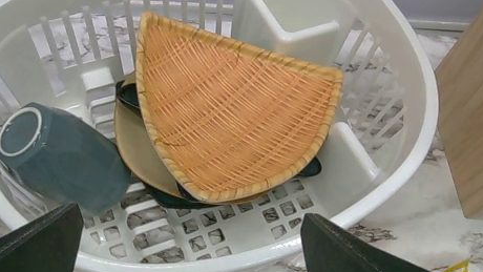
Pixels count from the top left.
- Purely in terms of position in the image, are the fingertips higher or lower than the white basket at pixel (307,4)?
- Lower.
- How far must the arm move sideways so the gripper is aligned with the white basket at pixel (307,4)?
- 12.7 cm to the right.
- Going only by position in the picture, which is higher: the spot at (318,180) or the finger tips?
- The spot at (318,180).
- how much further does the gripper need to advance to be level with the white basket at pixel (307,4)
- 37.3 cm.
